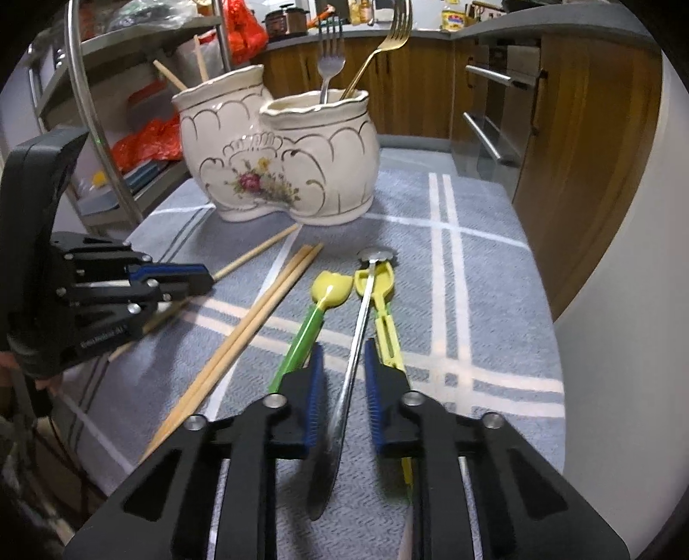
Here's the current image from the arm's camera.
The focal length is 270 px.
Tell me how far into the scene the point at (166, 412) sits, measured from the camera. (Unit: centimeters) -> 11.7 cm.
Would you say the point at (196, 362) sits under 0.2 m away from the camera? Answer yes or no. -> yes
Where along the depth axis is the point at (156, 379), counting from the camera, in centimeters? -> About 13.1 cm.
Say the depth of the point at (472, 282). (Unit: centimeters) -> The point at (472, 282) sits about 15.9 cm away.
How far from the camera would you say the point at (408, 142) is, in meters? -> The camera is 1.438 m from the point at (408, 142).
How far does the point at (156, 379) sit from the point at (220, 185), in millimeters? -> roughly 156 mm
